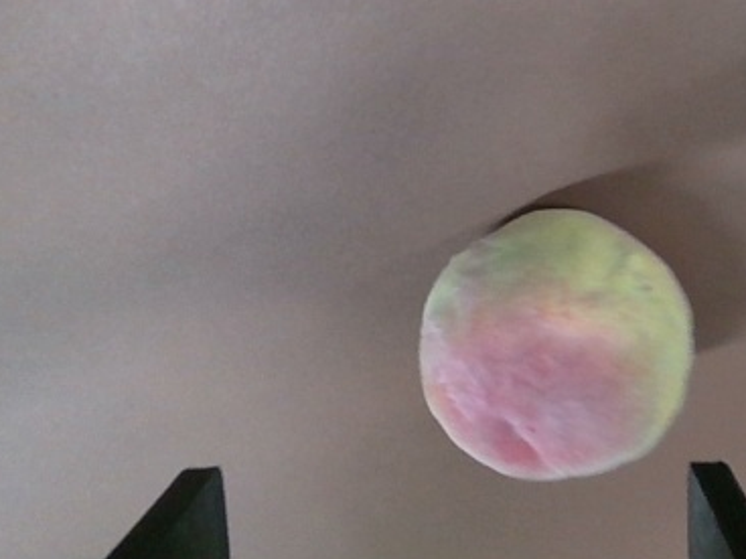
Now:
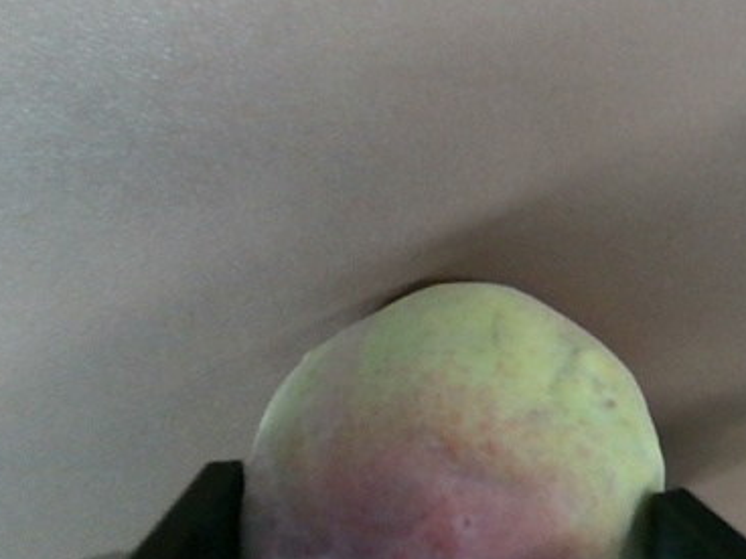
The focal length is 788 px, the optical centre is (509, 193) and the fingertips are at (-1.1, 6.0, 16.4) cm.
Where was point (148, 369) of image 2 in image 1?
[341, 265]
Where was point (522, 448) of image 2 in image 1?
[587, 315]
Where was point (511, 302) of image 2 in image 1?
[583, 224]
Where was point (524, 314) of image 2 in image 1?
[590, 232]
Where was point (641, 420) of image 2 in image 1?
[669, 297]
